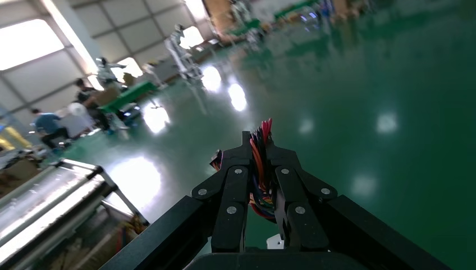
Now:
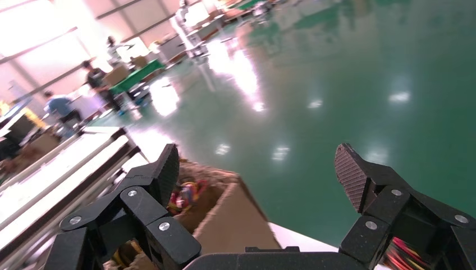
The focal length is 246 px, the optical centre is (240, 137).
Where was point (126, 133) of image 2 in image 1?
[102, 171]
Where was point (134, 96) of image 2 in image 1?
[124, 115]
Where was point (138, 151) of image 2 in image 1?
[114, 190]
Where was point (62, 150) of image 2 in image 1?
[35, 184]
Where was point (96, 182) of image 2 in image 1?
[68, 224]
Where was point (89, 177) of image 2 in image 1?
[59, 219]
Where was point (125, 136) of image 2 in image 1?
[100, 175]
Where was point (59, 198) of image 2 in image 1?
[23, 244]
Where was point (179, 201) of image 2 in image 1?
out of view
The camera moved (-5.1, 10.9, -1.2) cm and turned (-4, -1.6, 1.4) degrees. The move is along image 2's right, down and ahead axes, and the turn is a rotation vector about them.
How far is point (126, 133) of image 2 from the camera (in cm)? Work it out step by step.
In image 1: (102, 171)
Lens distortion: small
Corrected for the turn = (102, 171) rotated by (4, 1.6, -1.4) degrees = (113, 156)
Parallax in y = 156 - 133 = 23 px
Pixels from centre = 156 - 137 = 19 px
Depth = (focal length * move down - pixels from centre * move ahead) / parallax = (246 * 10.9 - 19 * (-1.2)) / 23 = (2681.4 - (-22.8)) / 23 = 2704.2 / 23 = 117.6 cm
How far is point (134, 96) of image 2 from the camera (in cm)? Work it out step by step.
In image 1: (124, 115)
Lens distortion: small
Corrected for the turn = (124, 115) rotated by (4, 1.6, -1.4) degrees = (131, 101)
Parallax in y = 101 - 96 = 5 px, too small to triangulate
Depth: about 552.9 cm
